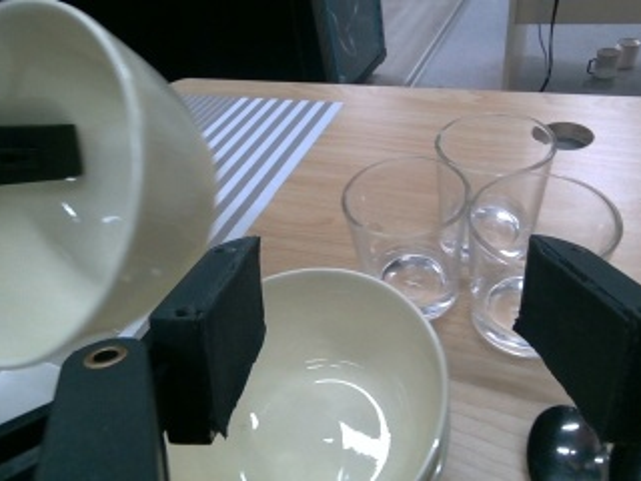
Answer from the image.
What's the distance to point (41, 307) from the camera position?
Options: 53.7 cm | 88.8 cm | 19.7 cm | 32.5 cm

19.7 cm

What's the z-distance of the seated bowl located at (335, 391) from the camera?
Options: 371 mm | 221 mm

221 mm

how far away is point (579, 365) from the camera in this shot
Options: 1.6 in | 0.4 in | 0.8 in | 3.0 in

3.0 in

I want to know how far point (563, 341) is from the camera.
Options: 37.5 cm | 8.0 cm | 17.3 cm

8.0 cm

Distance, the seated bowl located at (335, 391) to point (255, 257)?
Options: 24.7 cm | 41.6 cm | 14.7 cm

14.7 cm

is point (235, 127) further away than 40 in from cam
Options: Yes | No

No

